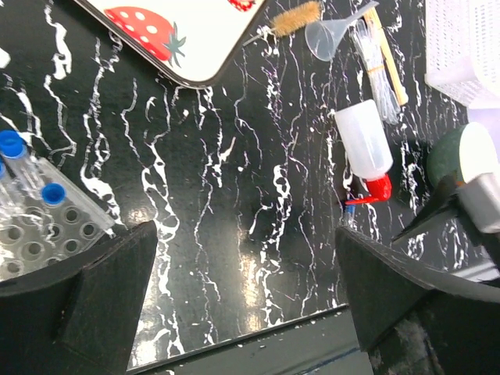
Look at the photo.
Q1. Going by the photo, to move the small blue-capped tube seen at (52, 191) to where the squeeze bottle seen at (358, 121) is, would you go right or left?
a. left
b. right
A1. b. right

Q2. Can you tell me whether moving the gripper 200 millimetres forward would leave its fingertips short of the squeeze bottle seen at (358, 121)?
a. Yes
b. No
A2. a. Yes

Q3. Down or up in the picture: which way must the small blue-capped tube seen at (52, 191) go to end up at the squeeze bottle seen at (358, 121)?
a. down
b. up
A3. b. up

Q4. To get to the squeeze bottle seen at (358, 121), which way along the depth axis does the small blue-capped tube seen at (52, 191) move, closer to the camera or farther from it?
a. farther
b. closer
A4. a. farther

